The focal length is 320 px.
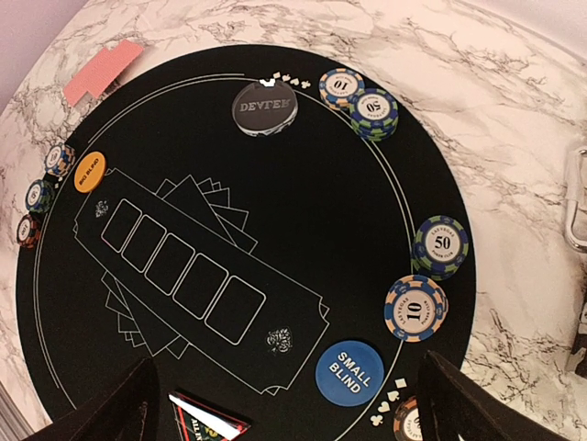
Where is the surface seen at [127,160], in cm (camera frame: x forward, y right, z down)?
(29.8, -16.4, -6.0)

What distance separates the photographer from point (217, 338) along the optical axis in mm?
229

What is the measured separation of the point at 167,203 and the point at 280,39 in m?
0.211

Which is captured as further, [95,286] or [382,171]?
[95,286]

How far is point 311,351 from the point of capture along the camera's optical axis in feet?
0.702

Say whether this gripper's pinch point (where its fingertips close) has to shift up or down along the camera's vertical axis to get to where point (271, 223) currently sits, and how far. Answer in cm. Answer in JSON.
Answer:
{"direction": "up", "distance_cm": 4.8}

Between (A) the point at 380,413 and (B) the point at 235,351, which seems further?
(B) the point at 235,351

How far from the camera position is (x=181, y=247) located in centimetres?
25.7

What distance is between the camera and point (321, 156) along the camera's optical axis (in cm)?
25.7

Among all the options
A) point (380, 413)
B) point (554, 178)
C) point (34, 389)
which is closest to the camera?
point (380, 413)

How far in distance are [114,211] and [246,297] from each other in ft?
0.533

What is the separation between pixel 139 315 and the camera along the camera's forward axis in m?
0.247

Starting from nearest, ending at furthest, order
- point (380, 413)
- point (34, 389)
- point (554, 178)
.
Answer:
point (380, 413) < point (554, 178) < point (34, 389)

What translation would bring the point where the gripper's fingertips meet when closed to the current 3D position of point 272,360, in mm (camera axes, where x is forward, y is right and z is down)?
(123, -11, 52)

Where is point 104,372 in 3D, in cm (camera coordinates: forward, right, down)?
(23.7, -16.9, 14.3)

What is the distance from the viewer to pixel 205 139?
0.284 metres

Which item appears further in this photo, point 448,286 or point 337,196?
point 337,196

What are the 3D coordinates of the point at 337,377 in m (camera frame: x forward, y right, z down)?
(0.202, 0.037, 0.112)

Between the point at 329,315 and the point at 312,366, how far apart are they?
0.129ft

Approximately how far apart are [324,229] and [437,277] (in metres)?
0.092

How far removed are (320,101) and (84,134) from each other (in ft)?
0.936

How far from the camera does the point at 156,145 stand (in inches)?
11.63

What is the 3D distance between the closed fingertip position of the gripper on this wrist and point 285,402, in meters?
0.139

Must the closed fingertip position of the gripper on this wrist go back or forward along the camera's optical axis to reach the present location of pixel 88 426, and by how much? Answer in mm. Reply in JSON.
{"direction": "back", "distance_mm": 41}

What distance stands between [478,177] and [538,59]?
196 mm

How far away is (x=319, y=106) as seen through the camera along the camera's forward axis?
27.1cm

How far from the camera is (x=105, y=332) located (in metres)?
0.249
